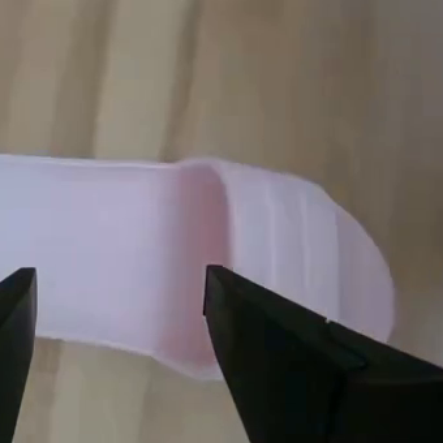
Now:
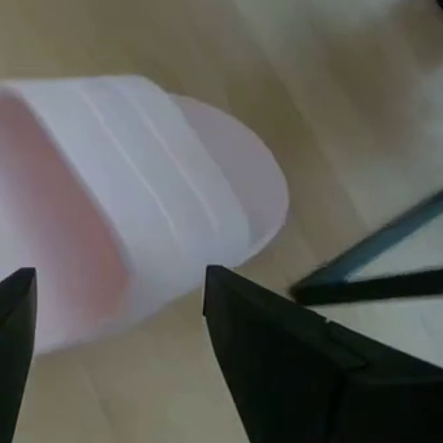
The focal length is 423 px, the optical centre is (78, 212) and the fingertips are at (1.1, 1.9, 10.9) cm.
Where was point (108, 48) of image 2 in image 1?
[316, 150]
